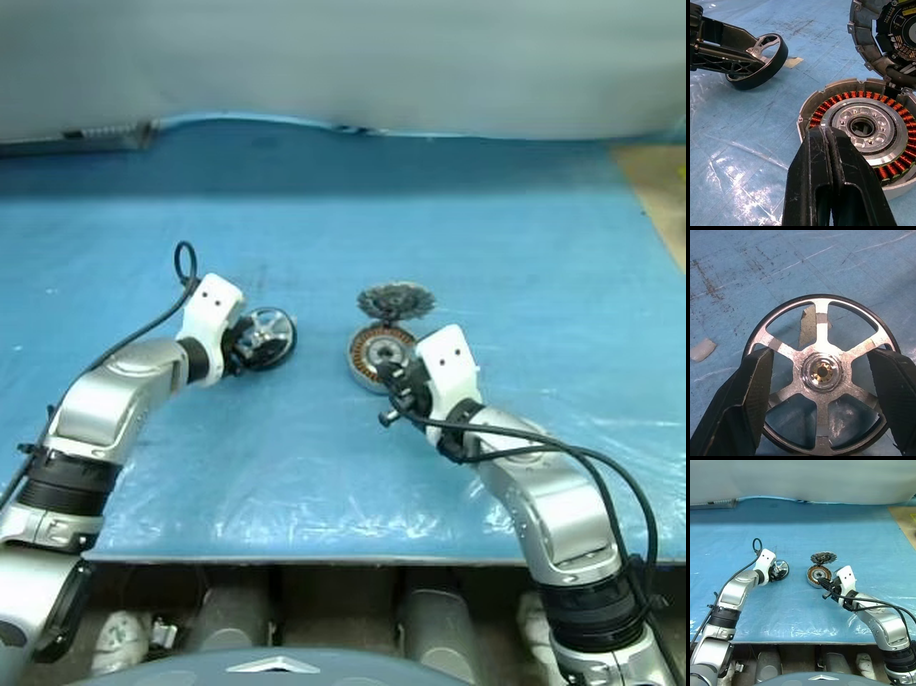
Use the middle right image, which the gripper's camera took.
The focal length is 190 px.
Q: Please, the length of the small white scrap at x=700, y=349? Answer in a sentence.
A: In the real world, the longest dimension of the small white scrap at x=700, y=349 is about 1.8 cm.
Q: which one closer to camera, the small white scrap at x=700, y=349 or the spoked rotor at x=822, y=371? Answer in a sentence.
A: In the depth comparison of the small white scrap at x=700, y=349 and the spoked rotor at x=822, y=371, the closer one is the spoked rotor.
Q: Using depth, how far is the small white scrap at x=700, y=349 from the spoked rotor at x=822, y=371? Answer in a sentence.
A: From the small white scrap at x=700, y=349 to the spoked rotor at x=822, y=371 it is 8.6 cm.
